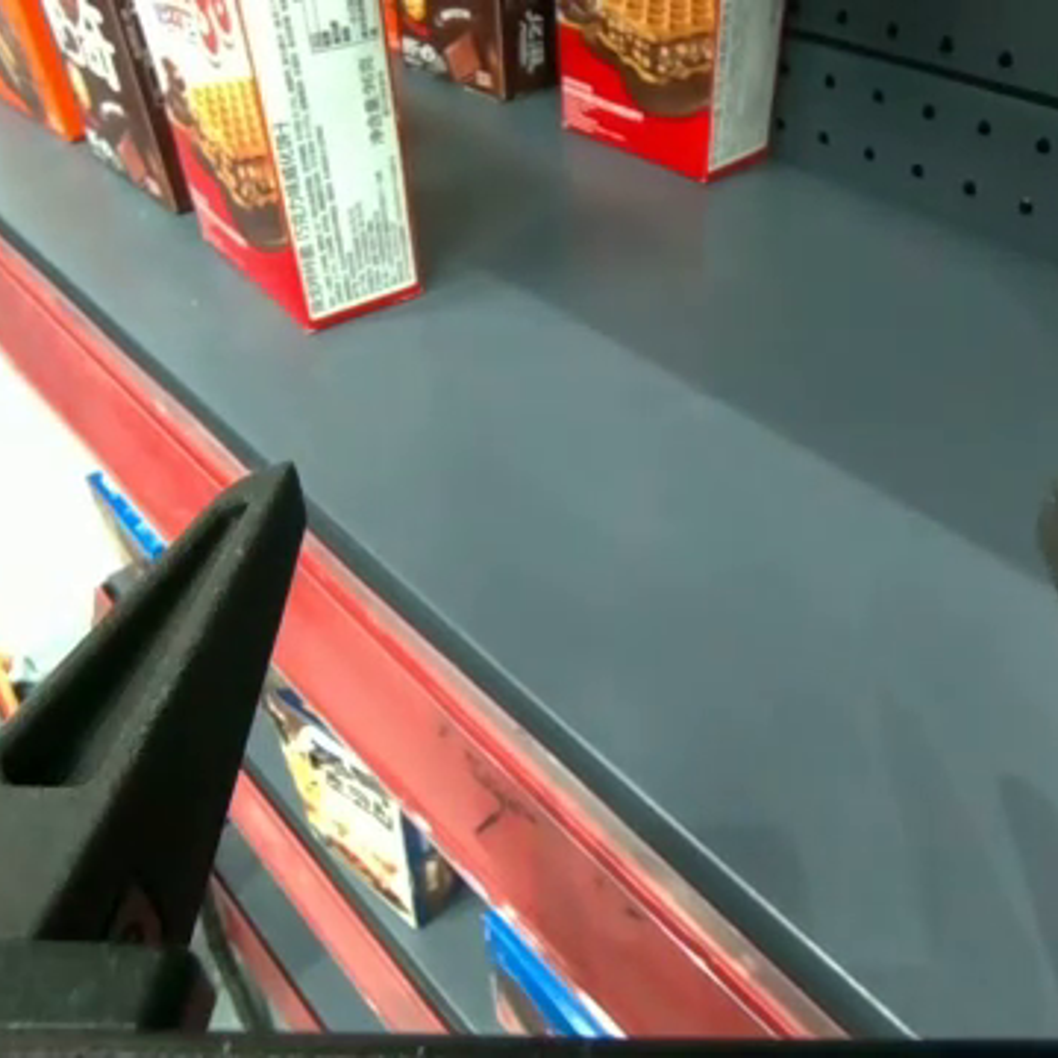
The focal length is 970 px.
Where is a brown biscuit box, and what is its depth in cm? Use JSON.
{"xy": [127, 151], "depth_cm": 44.3}
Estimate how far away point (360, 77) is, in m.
0.336
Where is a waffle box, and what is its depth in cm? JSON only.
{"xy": [668, 60], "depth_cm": 44.4}
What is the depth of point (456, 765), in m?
0.264
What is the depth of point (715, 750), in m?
0.249
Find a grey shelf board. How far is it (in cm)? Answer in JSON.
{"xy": [683, 454], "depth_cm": 32.8}
